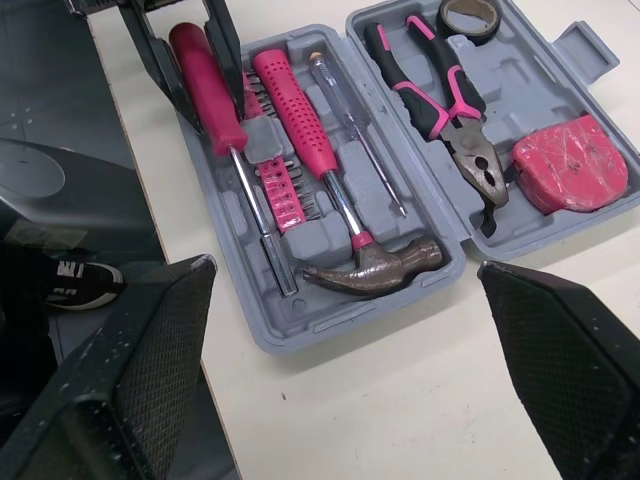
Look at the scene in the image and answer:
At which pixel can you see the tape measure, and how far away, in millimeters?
(570, 165), 231 millimeters

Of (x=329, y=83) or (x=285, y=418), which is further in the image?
(x=329, y=83)

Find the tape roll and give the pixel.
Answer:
(472, 13)

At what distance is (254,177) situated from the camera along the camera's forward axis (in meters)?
0.239

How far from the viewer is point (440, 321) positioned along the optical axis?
0.714 feet

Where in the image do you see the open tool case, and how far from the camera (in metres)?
[301,335], 0.197 metres

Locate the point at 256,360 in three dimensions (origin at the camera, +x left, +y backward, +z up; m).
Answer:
(0.035, -0.212, -0.064)

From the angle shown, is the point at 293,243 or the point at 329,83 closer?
the point at 293,243

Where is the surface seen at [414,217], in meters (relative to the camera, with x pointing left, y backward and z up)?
(-0.053, -0.225, 0.015)

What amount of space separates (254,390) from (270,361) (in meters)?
0.017

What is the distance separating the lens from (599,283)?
223mm

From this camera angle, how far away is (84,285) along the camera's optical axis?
87.4cm

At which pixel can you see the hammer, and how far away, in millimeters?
[295,114], 247 millimeters

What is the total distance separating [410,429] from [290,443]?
2.43 inches

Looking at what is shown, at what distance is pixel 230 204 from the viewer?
23.0 cm

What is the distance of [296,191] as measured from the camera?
23.9 centimetres

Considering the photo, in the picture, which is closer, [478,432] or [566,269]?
[478,432]

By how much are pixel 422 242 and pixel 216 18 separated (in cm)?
16.5

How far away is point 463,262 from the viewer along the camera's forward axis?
0.210m

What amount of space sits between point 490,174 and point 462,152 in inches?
0.85

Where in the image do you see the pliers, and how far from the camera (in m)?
(450, 120), 0.250 m

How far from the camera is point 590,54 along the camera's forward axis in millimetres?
247
